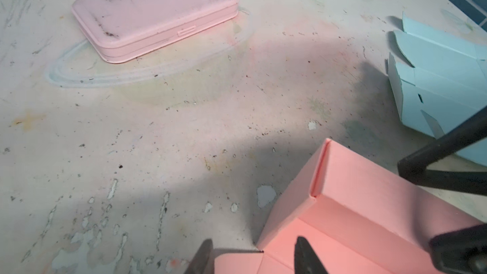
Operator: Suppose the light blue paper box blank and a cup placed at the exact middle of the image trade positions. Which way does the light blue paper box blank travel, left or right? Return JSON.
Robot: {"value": "left"}
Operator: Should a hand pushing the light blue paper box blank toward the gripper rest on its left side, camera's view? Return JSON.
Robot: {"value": "no"}
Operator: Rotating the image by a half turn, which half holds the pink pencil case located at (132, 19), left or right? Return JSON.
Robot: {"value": "right"}
